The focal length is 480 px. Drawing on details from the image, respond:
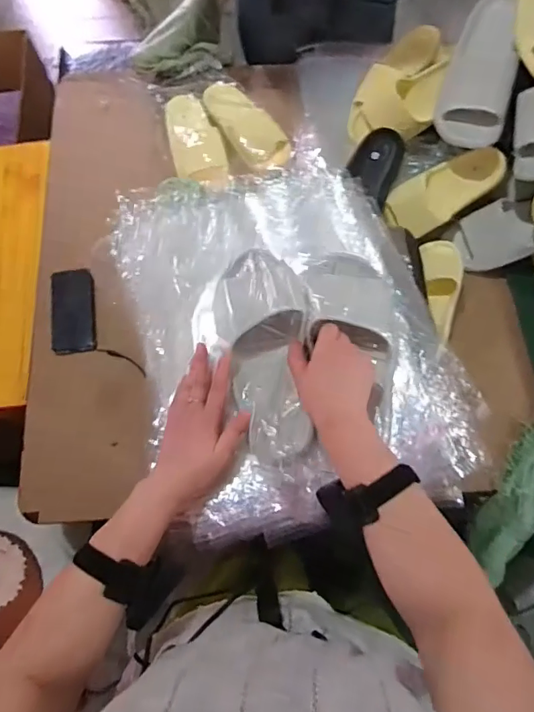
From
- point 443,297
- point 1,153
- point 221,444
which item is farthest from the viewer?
point 1,153

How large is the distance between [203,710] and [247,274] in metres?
0.442

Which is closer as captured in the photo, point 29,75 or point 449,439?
point 449,439

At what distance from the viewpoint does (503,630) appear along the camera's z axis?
394mm

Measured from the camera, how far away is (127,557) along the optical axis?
466mm

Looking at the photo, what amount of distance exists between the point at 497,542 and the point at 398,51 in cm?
101.3

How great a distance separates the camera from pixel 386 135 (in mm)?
942

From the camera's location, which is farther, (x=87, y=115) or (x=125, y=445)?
(x=87, y=115)

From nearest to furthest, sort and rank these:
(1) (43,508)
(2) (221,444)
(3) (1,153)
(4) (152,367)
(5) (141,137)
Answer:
(2) (221,444) < (4) (152,367) < (1) (43,508) < (3) (1,153) < (5) (141,137)

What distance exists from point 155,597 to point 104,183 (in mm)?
988

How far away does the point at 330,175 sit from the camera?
0.662 m

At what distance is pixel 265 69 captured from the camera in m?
1.129

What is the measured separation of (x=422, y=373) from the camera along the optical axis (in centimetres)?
59.8

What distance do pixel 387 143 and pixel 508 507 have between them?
70.6 cm

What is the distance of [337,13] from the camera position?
108.7 cm

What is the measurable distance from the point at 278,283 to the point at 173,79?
83.2 centimetres

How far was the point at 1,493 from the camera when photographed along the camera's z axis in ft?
3.110

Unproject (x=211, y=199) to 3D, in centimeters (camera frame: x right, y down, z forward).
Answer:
(-7.7, -21.8, 67.0)

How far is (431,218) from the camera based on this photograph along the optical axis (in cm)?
91.2

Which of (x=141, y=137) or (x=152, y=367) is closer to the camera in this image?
(x=152, y=367)

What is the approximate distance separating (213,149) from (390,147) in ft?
1.196

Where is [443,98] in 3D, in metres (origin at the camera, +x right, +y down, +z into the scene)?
(0.332, -0.483, 0.902)

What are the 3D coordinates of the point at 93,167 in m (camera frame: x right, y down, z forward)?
(-0.410, -0.445, 1.136)
